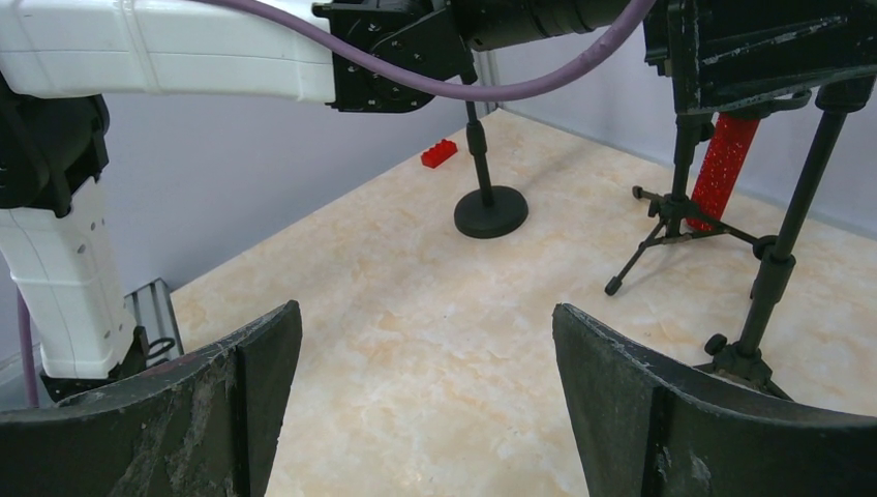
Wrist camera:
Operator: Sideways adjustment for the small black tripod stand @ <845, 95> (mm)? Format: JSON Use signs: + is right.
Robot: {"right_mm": 221}
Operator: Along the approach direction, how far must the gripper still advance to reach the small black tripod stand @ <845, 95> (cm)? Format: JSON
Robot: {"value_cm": 13.4}
